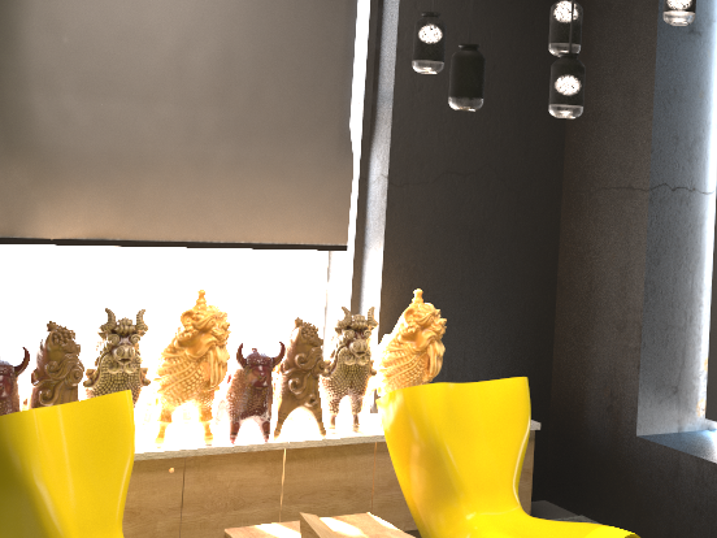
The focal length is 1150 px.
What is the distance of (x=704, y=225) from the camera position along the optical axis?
5.87 m

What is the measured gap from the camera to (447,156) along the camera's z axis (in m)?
5.88

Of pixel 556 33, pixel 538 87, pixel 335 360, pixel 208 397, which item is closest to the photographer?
pixel 556 33

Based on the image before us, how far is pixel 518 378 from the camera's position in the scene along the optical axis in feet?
16.2

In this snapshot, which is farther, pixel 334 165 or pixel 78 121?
pixel 334 165

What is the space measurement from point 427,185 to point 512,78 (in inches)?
30.2

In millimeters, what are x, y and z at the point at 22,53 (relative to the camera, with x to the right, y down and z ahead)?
(-1470, -940, 5010)

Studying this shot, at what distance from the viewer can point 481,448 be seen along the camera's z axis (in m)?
4.82

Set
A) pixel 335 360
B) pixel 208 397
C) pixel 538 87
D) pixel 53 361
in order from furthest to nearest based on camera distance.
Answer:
pixel 538 87
pixel 335 360
pixel 208 397
pixel 53 361

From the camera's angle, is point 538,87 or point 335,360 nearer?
point 335,360

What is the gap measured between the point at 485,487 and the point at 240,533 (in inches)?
38.6

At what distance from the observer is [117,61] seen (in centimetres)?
523

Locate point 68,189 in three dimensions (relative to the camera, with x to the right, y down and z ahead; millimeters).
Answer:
(-1291, -360, 5169)

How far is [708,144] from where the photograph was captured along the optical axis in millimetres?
5831

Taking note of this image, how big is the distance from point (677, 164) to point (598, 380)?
1186mm

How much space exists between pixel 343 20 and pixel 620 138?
155 centimetres

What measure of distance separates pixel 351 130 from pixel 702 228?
1876mm

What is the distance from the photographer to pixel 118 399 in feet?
13.7

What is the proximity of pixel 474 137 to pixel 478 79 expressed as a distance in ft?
6.71

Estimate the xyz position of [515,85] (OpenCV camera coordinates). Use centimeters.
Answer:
(84, -98, 604)

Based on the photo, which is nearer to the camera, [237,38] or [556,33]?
[556,33]

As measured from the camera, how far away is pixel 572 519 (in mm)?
6071

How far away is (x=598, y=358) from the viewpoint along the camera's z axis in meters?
6.02
